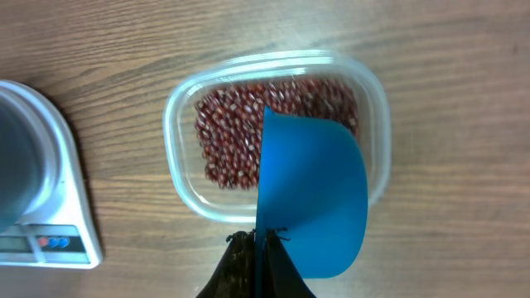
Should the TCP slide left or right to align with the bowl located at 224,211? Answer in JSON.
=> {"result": "left"}
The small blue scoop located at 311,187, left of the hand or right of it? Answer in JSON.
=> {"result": "right"}
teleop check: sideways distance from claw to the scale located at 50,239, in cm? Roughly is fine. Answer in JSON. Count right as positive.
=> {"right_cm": -25}
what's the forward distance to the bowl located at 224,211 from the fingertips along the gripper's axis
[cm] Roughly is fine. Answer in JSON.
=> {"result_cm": 10}
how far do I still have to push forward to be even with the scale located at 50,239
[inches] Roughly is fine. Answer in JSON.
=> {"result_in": 7}
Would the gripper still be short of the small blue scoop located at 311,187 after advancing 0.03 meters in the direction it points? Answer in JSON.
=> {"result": false}
